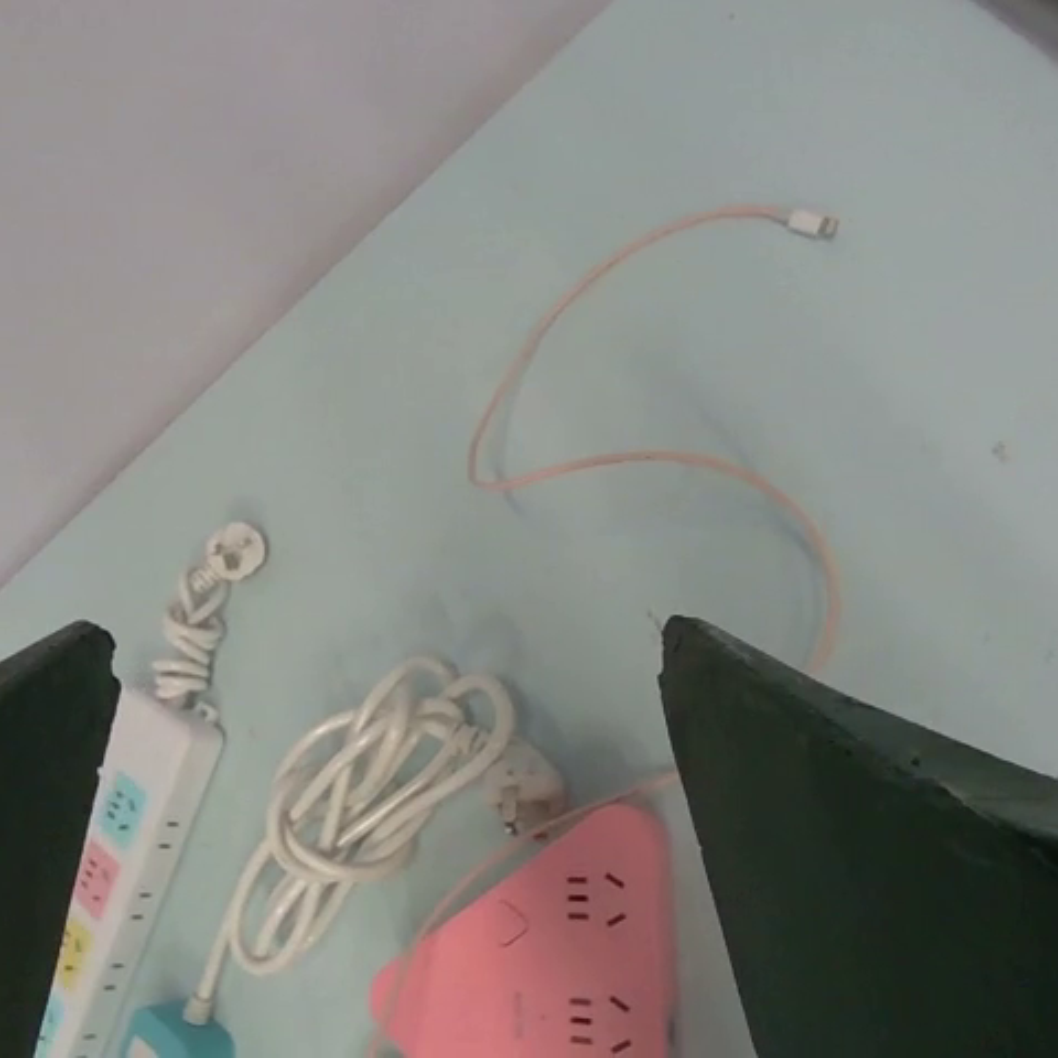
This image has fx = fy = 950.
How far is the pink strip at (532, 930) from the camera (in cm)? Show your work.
Physical span ≈ 9.2 cm
Edge pixels: (430, 930), (673, 930)
Span in pixels = 673 - 430 = 243 px
Depth = focal length × physical span / span in pixels = 950 × 9.2 / 243 = 36.0 cm
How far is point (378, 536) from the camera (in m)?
0.51
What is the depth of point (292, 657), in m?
0.52
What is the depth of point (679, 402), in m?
0.42
